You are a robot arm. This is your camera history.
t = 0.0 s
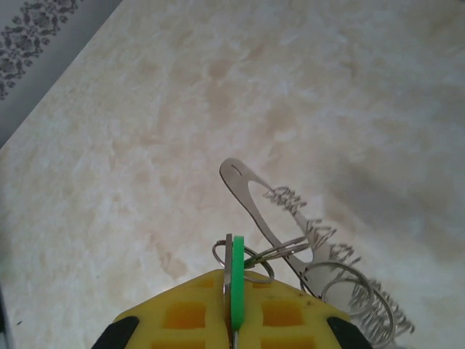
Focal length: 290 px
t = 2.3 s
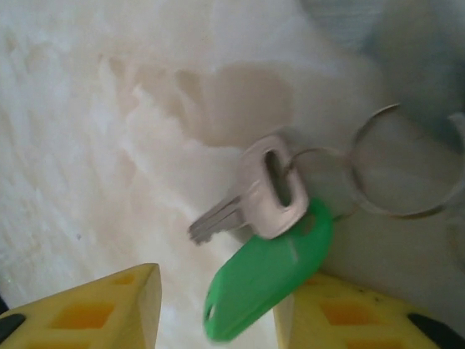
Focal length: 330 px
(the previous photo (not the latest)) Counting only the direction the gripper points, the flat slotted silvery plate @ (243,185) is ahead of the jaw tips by 23 cm.
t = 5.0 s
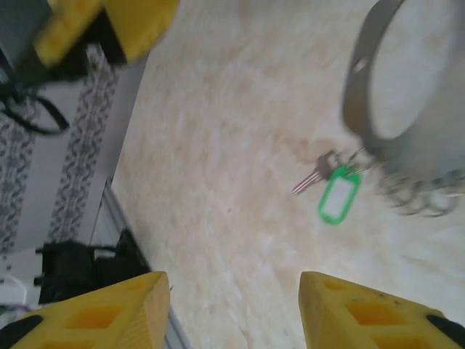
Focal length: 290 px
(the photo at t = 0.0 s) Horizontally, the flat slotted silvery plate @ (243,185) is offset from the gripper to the right.
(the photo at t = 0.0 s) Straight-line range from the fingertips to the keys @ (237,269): 3 cm.
